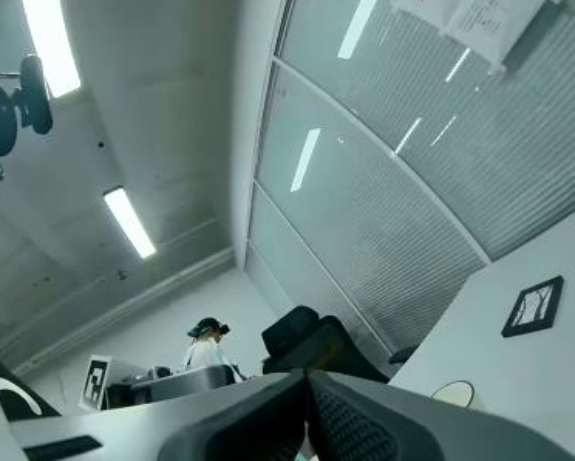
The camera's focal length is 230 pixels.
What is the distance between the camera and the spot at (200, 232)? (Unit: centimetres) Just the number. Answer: 374.2
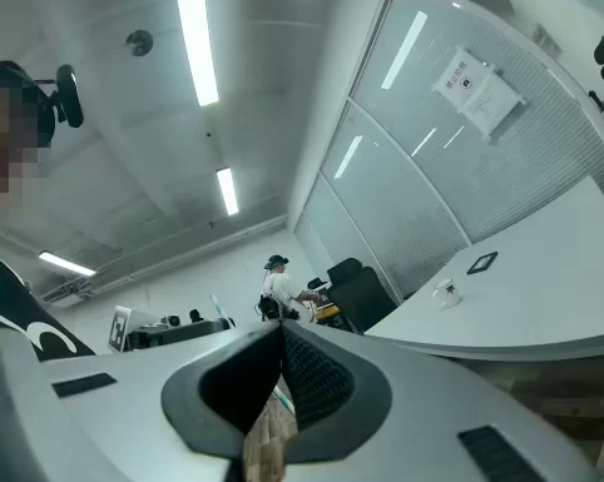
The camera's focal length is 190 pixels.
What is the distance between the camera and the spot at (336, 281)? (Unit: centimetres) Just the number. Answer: 174.0
